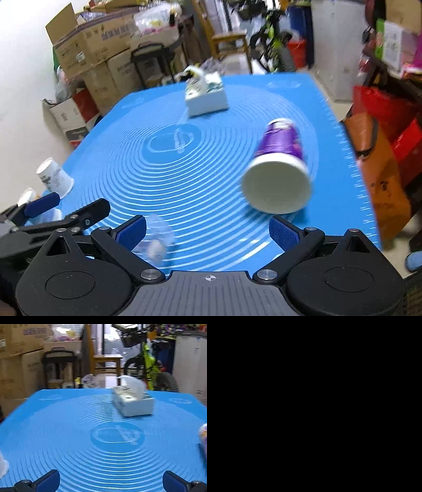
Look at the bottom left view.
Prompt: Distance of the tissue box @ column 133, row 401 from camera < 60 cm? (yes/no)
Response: yes

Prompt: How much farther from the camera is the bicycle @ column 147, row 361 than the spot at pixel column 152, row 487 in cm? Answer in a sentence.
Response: Relative to the camera, the bicycle @ column 147, row 361 is deeper than the spot at pixel column 152, row 487 by 110.0 cm.

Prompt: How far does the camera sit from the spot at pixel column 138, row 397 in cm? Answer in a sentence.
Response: The distance between the lens and the spot at pixel column 138, row 397 is 44.4 cm.

